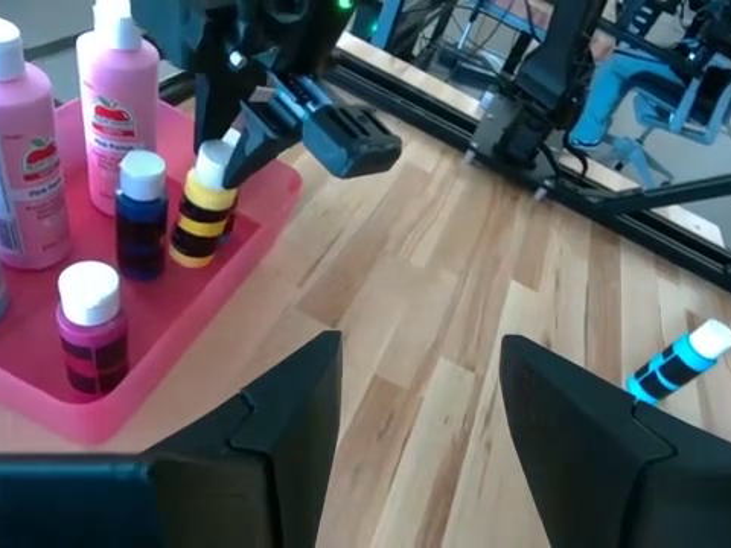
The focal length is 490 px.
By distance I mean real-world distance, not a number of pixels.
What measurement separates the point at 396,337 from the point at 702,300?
45.2 centimetres

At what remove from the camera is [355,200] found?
529 mm

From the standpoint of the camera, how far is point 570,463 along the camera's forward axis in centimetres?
7.5

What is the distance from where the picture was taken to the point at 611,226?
66.2 cm

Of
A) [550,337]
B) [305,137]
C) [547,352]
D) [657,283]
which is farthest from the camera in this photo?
[657,283]

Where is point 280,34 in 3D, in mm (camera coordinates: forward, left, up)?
(247, 42, 119)

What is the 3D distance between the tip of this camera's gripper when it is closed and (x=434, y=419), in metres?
0.29

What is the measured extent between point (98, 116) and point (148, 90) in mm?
39

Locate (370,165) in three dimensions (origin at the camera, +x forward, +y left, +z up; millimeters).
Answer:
(257, -3, 57)

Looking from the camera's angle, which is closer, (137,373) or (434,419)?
(137,373)

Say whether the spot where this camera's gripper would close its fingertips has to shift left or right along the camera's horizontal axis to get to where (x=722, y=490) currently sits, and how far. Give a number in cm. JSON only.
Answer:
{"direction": "right", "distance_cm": 2.1}

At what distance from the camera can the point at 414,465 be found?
347mm

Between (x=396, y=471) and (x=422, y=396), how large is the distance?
67 millimetres

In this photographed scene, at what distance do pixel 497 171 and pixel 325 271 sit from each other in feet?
1.10

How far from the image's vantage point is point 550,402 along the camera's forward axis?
0.263 feet

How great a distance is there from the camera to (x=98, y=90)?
0.33 m

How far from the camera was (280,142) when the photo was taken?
0.961 feet

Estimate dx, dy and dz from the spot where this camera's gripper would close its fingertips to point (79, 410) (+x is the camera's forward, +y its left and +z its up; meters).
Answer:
(0.135, 0.153, -0.047)

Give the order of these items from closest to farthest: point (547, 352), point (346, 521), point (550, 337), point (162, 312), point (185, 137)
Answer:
point (547, 352) → point (346, 521) → point (162, 312) → point (185, 137) → point (550, 337)

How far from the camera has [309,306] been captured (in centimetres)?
41.3

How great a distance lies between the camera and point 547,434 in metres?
0.08

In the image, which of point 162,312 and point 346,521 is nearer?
point 346,521

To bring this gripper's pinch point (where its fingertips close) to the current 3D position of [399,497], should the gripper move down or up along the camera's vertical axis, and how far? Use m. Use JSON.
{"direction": "down", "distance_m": 0.130}

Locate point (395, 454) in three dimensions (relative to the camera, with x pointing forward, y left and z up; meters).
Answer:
(0.349, -0.021, -0.128)

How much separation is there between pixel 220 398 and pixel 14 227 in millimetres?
172

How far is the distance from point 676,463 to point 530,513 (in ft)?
1.12

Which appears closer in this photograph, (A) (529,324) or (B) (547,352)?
(B) (547,352)
